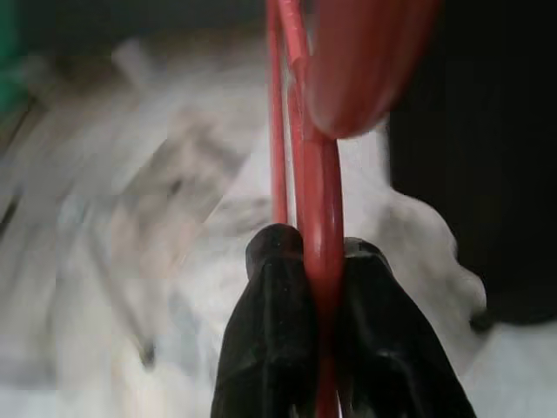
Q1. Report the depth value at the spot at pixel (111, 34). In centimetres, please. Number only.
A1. 93.7

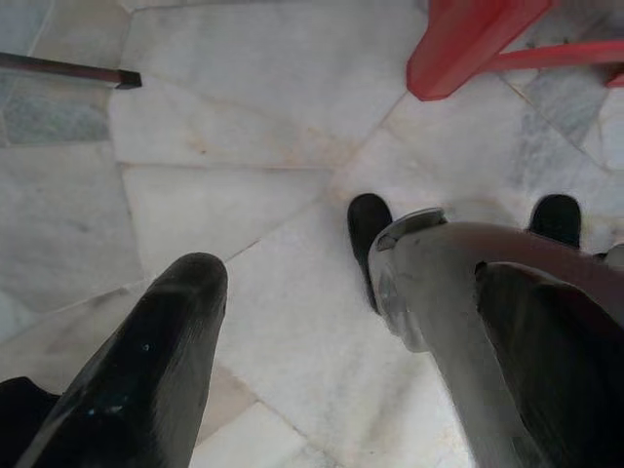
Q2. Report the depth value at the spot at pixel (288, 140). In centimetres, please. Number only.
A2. 61.7

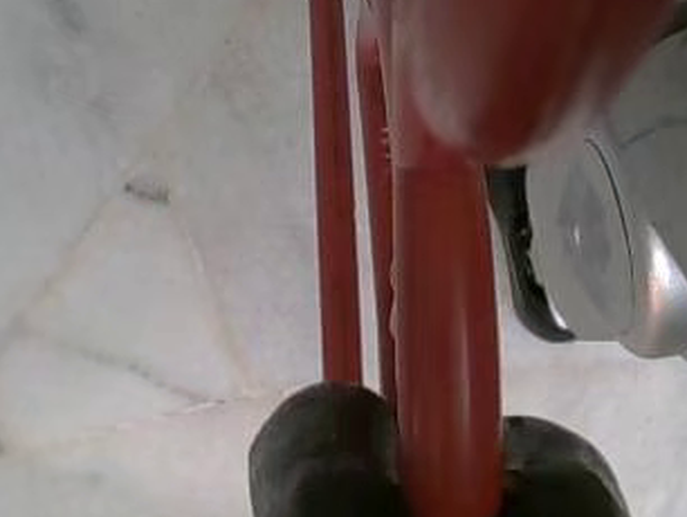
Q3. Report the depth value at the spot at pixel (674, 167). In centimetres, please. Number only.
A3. 19.9

